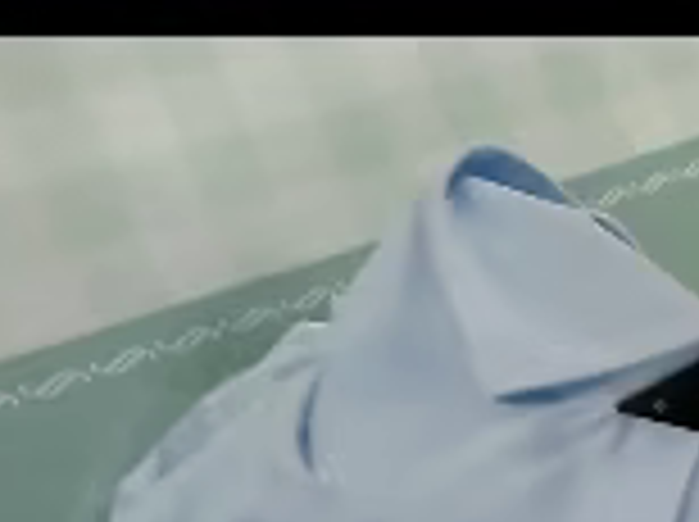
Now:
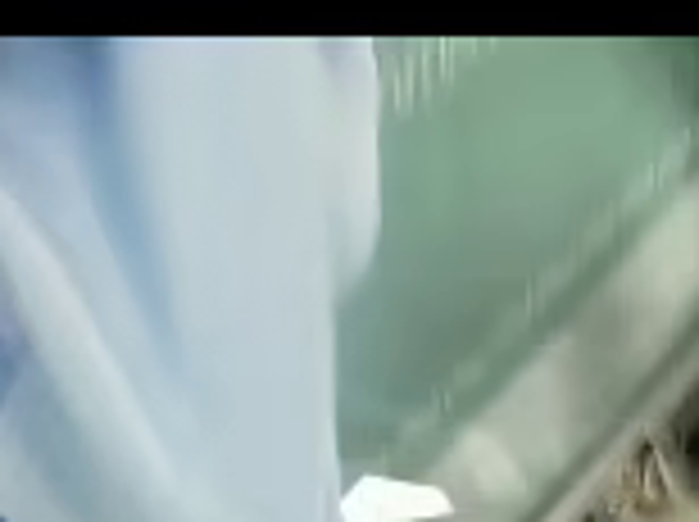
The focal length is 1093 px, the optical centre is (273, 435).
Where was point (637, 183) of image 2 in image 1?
out of view
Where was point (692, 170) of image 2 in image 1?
out of view
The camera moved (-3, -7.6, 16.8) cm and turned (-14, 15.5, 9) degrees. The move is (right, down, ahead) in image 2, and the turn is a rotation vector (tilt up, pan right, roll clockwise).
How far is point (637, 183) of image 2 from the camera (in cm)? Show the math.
In image 1: out of view, so can't triangulate
Estimated depth ≈ 52.8 cm
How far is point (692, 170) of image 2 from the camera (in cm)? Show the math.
In image 1: out of view, so can't triangulate
Estimated depth ≈ 55.4 cm
